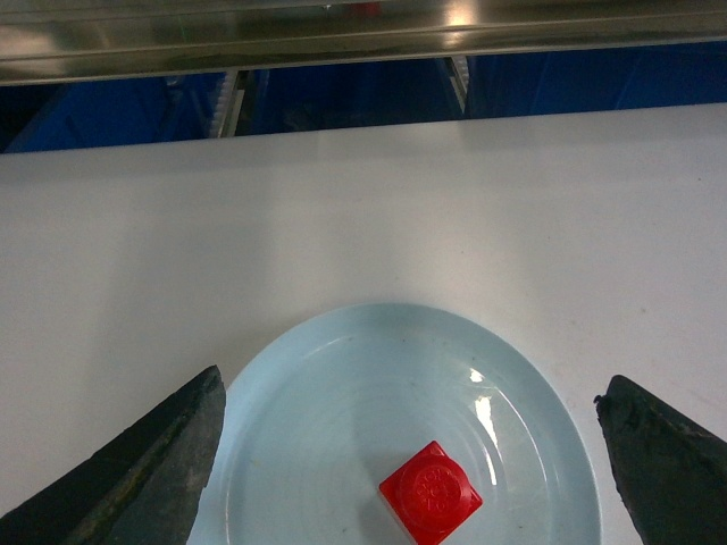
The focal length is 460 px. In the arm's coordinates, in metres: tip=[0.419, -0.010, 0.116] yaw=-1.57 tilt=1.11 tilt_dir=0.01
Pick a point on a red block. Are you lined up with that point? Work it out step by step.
Red block: at (432, 492)
Spot straight below the gripper: (403, 469)
Offset right in the image ~ 0.010 m
Offset up in the image ~ -0.010 m
Image right, in the arm's axes = (cos(yaw), sin(yaw)) = (cos(-1.57), sin(-1.57)) = (0.001, -1.000)
Image up, in the arm's axes = (-sin(yaw), cos(yaw)) = (1.000, 0.001)
Move = offset right * image right + offset up * image up = 0.010 * (0.001, -1.000) + (-0.010) * (1.000, 0.001) = (-0.010, -0.010) m
New position = tip + move = (0.419, -0.010) + (-0.010, -0.010) = (0.409, -0.020) m
Distance to move = sqrt((-0.010)**2 + (-0.010)**2) = 0.014 m
Lined up (within 0.02 m)? 0.014 < 0.02, so yes
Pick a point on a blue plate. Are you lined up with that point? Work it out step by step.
Blue plate: at (297, 455)
Spot straight below the gripper: (403, 469)
Offset right in the image ~ -0.051 m
Offset up in the image ~ 0.014 m
Image right, in the arm's axes = (cos(yaw), sin(yaw)) = (cos(-1.57), sin(-1.57)) = (0.001, -1.000)
Image up, in the arm's axes = (-sin(yaw), cos(yaw)) = (1.000, 0.001)
Move = offset right * image right + offset up * image up = -0.051 * (0.001, -1.000) + 0.014 * (1.000, 0.001) = (0.014, 0.051) m
New position = tip + move = (0.419, -0.010) + (0.014, 0.051) = (0.433, 0.041) m
Distance to move = sqrt(0.014**2 + 0.051**2) = 0.053 m
Lined up (within 0.02 m)? 0.053 >= 0.02, so no
